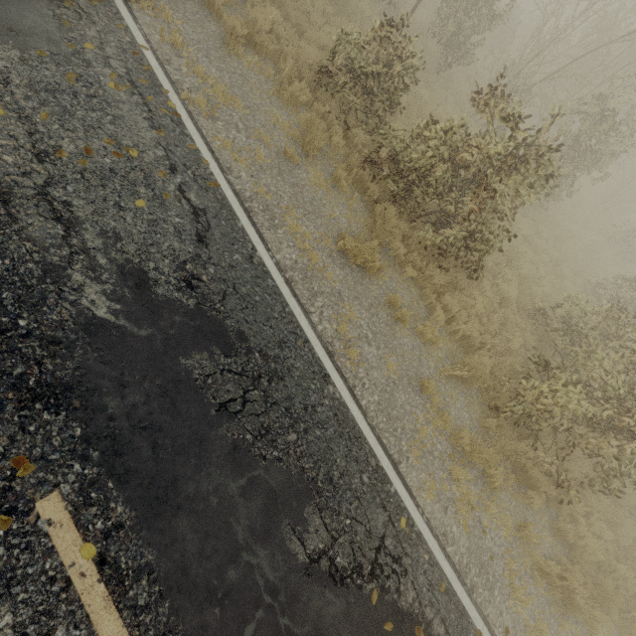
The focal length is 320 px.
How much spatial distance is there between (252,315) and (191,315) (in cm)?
89

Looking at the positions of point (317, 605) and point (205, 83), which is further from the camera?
point (205, 83)

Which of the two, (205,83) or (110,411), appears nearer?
(110,411)

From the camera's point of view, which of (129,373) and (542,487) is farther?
(542,487)

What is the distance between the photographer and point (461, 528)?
222 inches

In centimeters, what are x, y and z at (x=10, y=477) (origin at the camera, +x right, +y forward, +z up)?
(-278, 288, -144)

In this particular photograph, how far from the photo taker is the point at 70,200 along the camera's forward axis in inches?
158

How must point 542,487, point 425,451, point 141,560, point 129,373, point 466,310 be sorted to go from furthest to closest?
point 466,310
point 542,487
point 425,451
point 129,373
point 141,560

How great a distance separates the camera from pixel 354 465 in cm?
480

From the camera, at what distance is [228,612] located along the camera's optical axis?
10.9 ft

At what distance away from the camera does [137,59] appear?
5.52 m

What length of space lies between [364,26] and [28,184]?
39.9 feet

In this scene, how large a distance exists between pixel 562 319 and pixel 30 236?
11509 mm

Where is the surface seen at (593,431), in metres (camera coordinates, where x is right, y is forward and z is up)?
(5.41, 6.24, -2.23)

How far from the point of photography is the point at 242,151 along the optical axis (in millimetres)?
6266

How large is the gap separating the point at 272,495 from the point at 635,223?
77.3 feet

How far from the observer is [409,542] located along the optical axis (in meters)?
4.82

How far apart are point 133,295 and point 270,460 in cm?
274

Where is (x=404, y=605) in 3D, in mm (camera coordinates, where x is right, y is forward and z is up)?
(1199, 4387, -3969)

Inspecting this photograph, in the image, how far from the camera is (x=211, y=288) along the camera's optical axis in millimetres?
4613

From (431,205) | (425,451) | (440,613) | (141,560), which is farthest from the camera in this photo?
(431,205)

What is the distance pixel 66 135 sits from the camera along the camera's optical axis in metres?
4.30

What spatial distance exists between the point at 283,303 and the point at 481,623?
5.92 meters
